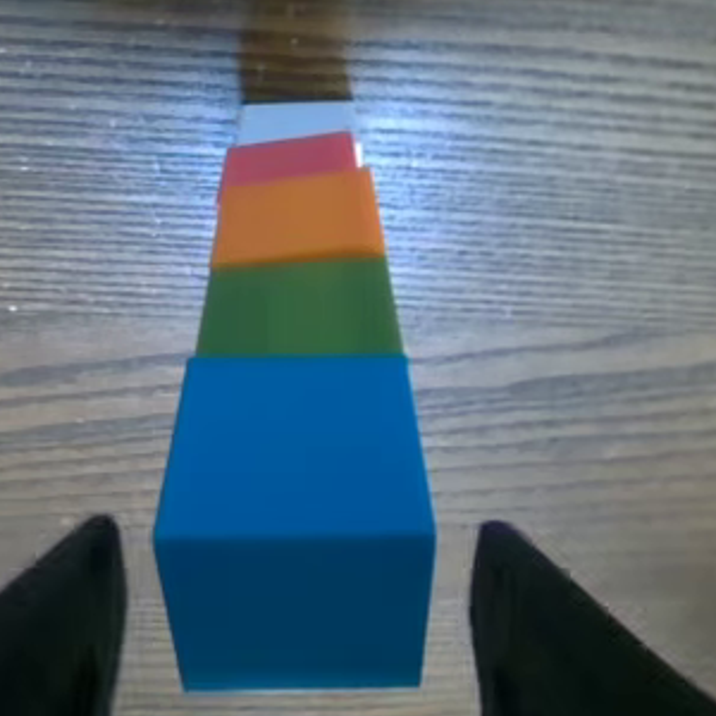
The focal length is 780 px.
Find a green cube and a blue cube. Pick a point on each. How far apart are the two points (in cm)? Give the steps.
Green cube: at (299, 309), depth ≈ 10.5 cm
Blue cube: at (294, 526), depth ≈ 7.7 cm
Offset in the image plane ≈ 2.2 cm
Depth offset = 10.5 − 7.7 = 2.8 cm
Distance = √(offset in the image plane² + depth offset²) = √(2.2² + 2.8²) = 3.6 cm
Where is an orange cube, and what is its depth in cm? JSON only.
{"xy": [294, 218], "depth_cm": 12.8}
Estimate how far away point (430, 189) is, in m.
0.19
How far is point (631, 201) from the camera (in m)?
0.19
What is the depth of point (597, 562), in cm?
26.8
